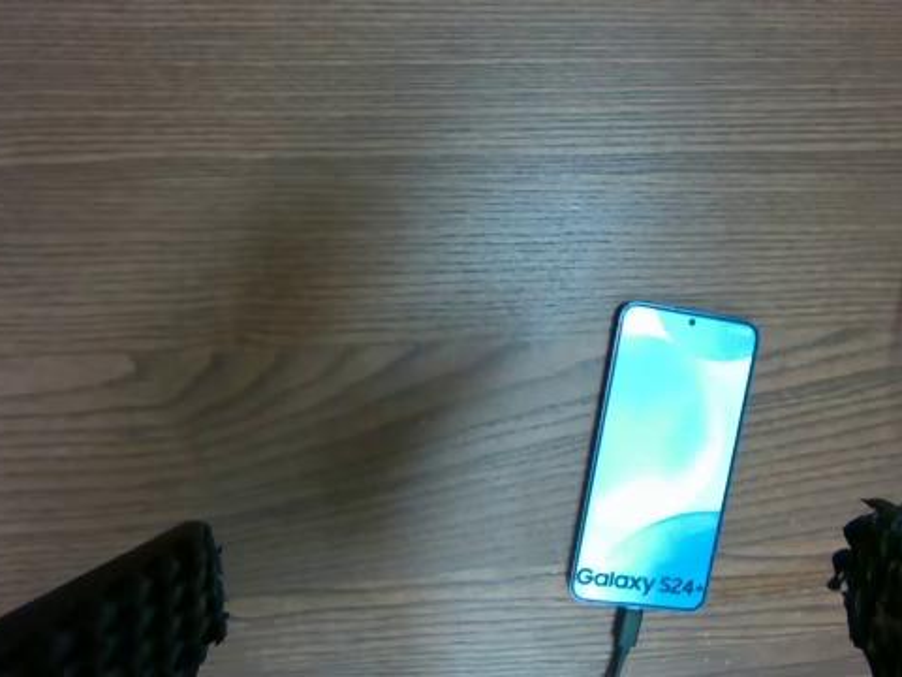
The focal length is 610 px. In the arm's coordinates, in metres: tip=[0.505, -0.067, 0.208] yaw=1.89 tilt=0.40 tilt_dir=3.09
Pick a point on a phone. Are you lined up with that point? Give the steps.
Phone: at (684, 350)
Where the gripper would land: (449, 372)
Error right in the picture ≈ 0.118 m
Error up in the picture ≈ 0.013 m
Picture right, in the arm's axes = (cos(yaw), sin(yaw)) = (cos(1.89), sin(1.89)) = (-0.314, 0.949)
Picture up, in the arm's axes = (-sin(yaw), cos(yaw)) = (-0.949, -0.314)
Move = error right × picture right + error up × picture up = 0.118 × (-0.314, 0.949) + 0.013 × (-0.949, -0.314) = (-0.049, 0.108) m
Goal = tip + move = (0.505, -0.067) + (-0.049, 0.108) = (0.456, 0.041) m
Distance to move = √((-0.049)² + 0.108²) = 0.119 m
Lined up (within 0.02 m)? 0.119 ≥ 0.02, so no
